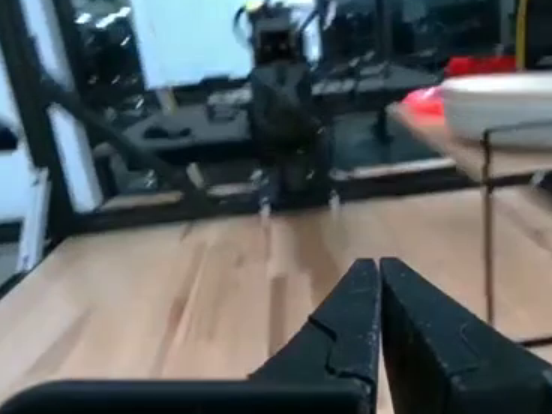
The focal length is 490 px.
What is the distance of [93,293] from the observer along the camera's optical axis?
1.917 ft

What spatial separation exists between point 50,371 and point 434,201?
0.529 meters

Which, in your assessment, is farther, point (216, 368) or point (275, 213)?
point (275, 213)

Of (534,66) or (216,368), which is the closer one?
(216,368)

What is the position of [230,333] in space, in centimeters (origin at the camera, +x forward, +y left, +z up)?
(46.3, 4.1, -11.8)

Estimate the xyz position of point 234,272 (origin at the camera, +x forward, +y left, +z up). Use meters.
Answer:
(0.584, 0.046, -0.076)

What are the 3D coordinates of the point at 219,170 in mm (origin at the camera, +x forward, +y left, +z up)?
(1055, 116, 79)

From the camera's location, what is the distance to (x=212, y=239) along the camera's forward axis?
0.692m

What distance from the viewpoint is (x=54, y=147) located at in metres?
0.729

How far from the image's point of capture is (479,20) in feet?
10.357

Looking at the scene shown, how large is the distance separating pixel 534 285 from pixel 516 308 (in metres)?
0.048

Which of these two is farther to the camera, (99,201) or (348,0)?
(348,0)

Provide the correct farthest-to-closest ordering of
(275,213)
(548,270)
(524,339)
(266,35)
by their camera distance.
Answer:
(275,213) → (266,35) → (548,270) → (524,339)

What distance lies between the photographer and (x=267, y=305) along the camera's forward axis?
1.652 ft

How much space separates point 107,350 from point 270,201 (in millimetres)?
360

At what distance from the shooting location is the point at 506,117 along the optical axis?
0.355 m

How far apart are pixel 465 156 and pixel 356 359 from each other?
363mm

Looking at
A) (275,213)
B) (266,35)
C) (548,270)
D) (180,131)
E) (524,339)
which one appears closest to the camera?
(524,339)

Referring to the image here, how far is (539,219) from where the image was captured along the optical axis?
0.600m

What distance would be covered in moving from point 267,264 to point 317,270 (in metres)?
0.064

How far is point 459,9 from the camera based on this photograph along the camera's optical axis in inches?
124.82

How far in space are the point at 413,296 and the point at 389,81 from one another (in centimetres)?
103.0

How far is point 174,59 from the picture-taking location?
2.942 meters
